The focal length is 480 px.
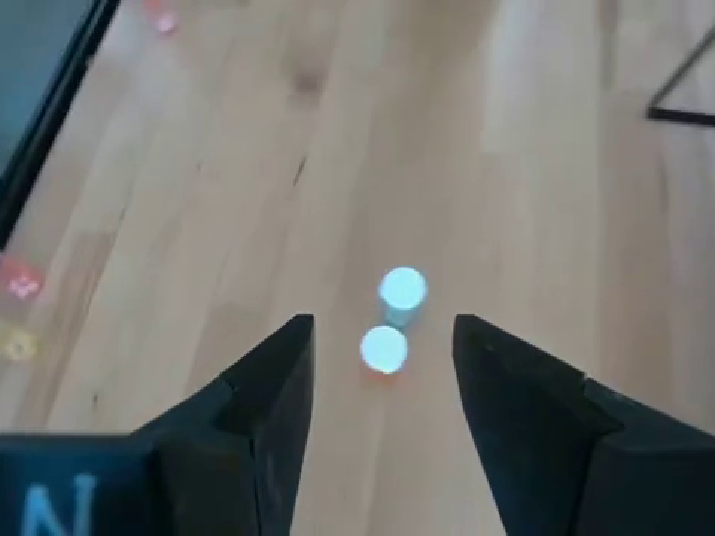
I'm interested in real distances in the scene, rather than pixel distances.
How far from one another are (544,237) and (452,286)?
0.083 meters

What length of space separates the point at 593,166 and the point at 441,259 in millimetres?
151

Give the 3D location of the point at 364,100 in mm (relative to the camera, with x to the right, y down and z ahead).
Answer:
(5, -150, 424)

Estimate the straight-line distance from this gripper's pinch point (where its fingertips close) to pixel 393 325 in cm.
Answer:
23.4

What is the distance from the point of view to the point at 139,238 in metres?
0.377

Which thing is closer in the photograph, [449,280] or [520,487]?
[520,487]

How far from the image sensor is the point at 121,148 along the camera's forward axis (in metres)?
0.411

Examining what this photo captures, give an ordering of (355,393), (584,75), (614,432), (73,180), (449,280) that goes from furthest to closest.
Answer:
(584,75), (73,180), (449,280), (355,393), (614,432)

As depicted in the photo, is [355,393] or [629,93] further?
[629,93]

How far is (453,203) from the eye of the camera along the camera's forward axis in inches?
15.13

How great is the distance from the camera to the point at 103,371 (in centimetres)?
33.8

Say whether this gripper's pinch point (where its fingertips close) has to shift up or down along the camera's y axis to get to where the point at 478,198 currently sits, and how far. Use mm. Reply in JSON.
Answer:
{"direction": "up", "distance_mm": 73}

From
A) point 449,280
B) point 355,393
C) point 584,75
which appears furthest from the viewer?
point 584,75

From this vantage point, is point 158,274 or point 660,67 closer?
point 158,274

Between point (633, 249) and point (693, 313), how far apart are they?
5.9 centimetres

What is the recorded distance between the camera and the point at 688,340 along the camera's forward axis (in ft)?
1.118

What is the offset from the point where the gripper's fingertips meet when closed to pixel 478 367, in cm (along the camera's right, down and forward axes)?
(1.8, 0.1, -1.9)

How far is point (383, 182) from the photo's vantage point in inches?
15.45

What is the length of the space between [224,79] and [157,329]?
0.241 m

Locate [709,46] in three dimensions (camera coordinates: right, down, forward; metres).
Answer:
(0.305, -0.192, 0.422)

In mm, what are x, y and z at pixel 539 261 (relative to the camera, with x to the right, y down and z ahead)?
(137, -5, 365)

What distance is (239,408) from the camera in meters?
0.067

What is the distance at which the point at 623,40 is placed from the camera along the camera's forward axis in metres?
0.443

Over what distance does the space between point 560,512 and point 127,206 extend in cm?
40.0

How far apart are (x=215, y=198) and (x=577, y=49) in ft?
1.156

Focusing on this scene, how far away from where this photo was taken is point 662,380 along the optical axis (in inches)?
13.03

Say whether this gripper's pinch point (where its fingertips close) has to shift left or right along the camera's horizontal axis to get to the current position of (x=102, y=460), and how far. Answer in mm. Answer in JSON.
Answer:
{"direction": "left", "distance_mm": 24}
